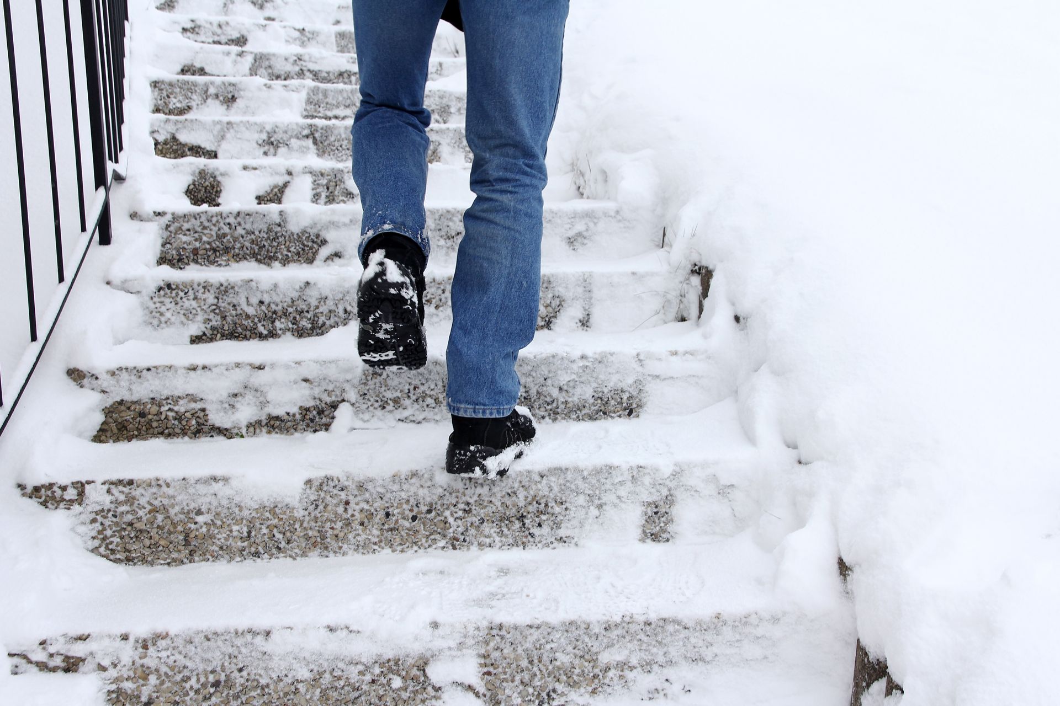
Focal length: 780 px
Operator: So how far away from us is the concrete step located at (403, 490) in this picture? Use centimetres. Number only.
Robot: 153.0
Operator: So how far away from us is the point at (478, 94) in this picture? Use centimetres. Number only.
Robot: 138.5
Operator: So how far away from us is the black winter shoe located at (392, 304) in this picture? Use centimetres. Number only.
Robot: 141.2
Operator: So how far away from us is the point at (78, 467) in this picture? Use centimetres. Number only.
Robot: 149.3
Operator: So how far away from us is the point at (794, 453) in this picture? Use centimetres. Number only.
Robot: 155.9
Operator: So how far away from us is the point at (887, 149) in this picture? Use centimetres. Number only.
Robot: 200.9
